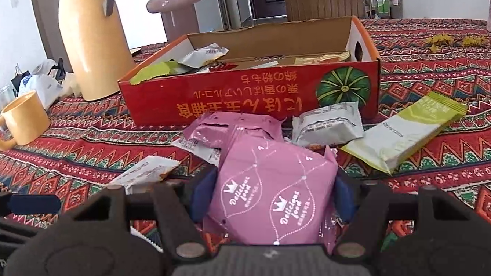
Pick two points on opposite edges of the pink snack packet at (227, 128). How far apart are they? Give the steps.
Physical span ≈ 9.5 cm
Endpoints: (183, 132), (281, 125)
Span in the image = √((281 − 183)² + (132 − 125)²) = 98 px
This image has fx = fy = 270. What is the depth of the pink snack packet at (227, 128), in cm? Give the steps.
Depth = focal length × physical span / span in the image = 270 × 9.5 / 98 = 26.2 cm
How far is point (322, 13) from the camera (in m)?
1.225
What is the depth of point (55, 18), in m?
2.856
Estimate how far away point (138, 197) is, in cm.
8.2
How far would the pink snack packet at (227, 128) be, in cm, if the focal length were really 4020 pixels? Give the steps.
Depth = focal length × physical span / span in the image = 4020 × 9.5 / 98 = 389.7 cm
